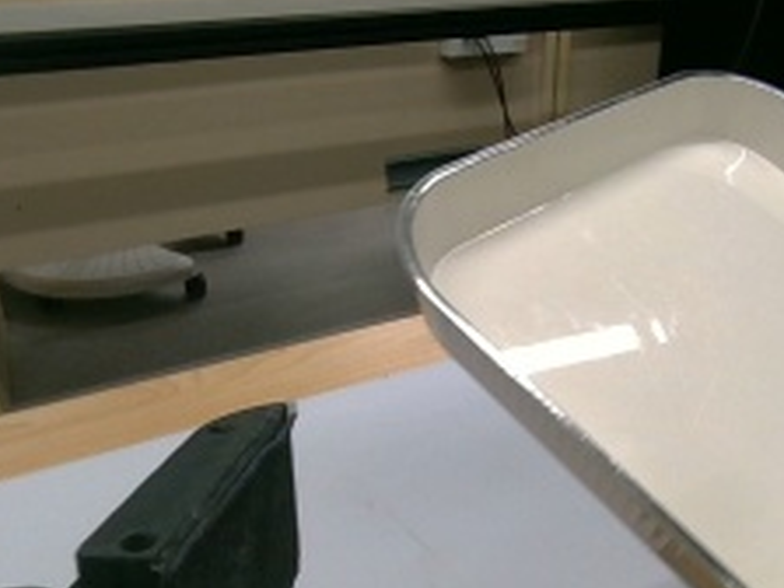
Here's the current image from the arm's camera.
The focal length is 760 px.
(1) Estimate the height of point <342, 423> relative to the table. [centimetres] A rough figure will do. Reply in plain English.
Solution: It's 0 cm up.
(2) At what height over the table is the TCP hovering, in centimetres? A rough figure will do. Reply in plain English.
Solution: The tips are 16 cm up.
